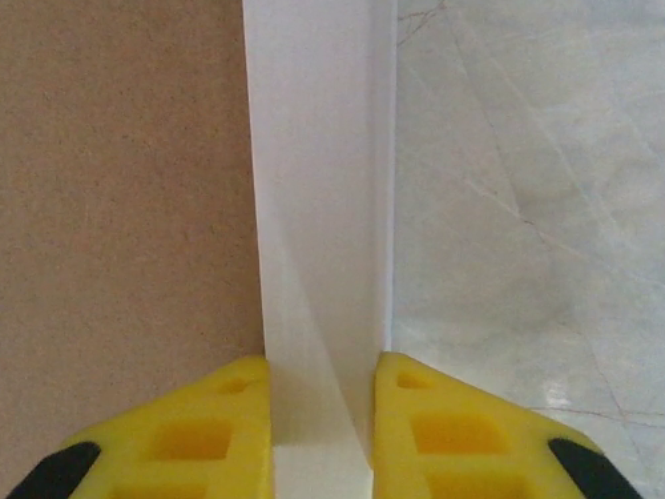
Q1. how to center the jaws on the backing board at (61, 163)? left or right, up or down, how much
(in millimetres) No need to be exact.
A1. The offset is 55mm to the left and 28mm up.

Q2. What is the forward (approach-axis) distance from the jaw tips to the backing board at (61, 163)? (in millimetres) No need to be exact.
A2. Close to 36mm.

